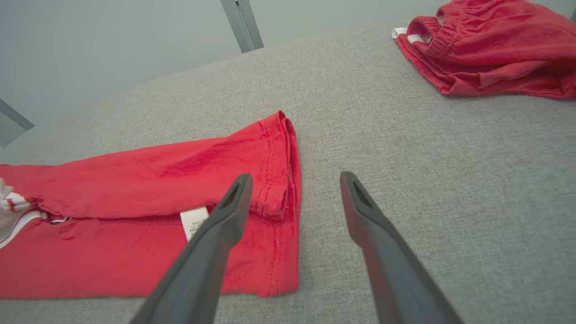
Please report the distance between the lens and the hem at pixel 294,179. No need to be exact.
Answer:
Approx. 7 in.
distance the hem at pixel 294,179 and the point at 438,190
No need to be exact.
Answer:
Approx. 4 in.
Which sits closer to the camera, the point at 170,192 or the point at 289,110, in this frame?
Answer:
The point at 170,192.
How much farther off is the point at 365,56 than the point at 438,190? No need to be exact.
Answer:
Approx. 5 in.
